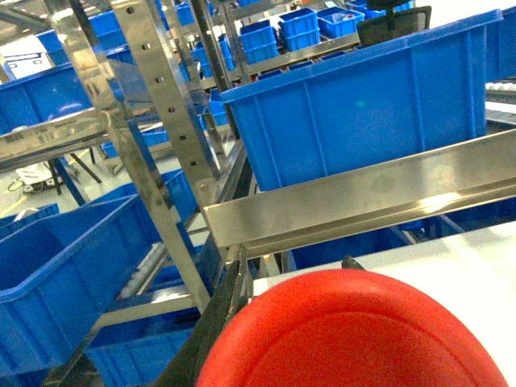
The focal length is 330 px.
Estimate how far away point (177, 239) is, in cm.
59.4
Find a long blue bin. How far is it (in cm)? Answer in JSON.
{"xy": [316, 121], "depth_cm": 42.3}
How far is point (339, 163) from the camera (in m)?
0.447
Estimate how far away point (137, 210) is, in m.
0.897
